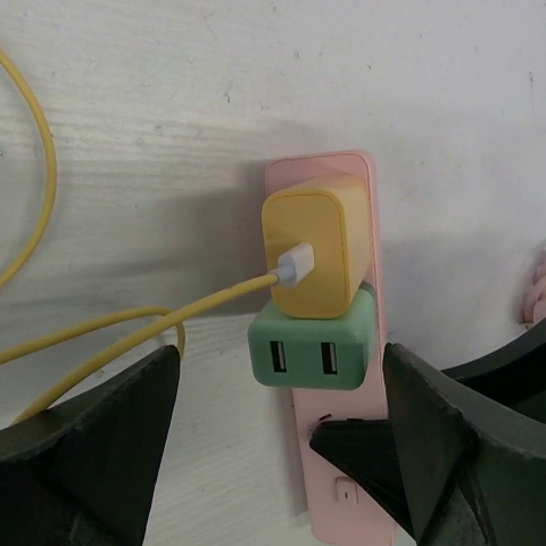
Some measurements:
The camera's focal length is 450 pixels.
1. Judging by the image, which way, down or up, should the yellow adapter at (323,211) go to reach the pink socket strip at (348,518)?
down
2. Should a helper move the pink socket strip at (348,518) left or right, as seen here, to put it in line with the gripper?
left
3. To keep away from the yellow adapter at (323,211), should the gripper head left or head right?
left
